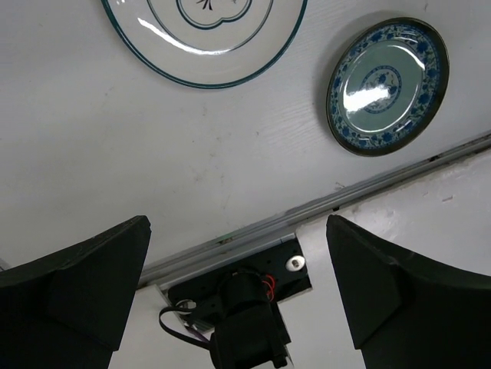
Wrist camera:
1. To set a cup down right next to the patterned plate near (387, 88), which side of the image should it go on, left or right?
Right.
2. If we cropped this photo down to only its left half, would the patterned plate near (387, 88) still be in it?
No.
